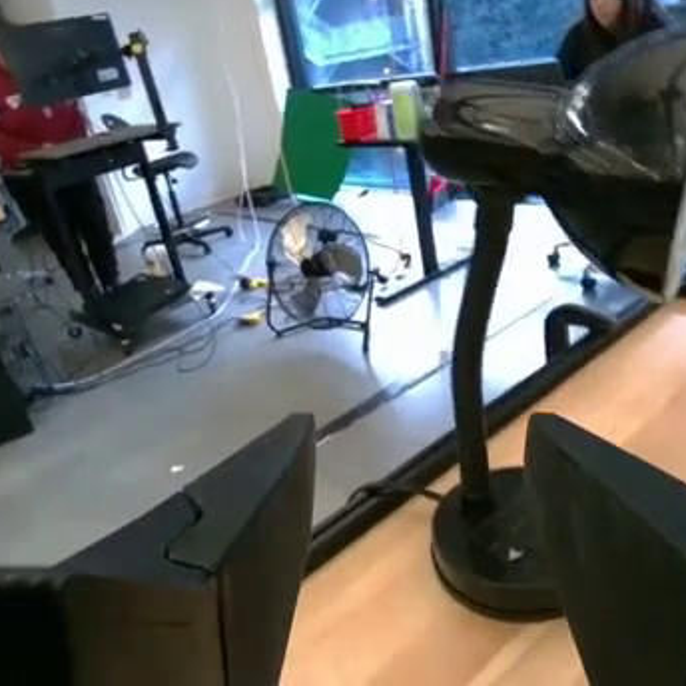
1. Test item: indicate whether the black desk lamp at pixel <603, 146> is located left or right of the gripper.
right
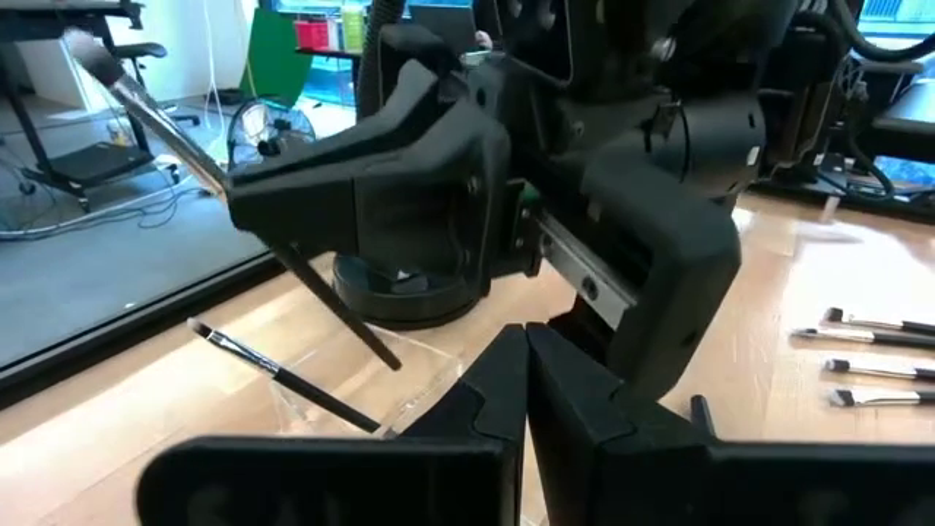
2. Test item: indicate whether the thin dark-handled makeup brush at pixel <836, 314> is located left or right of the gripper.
right
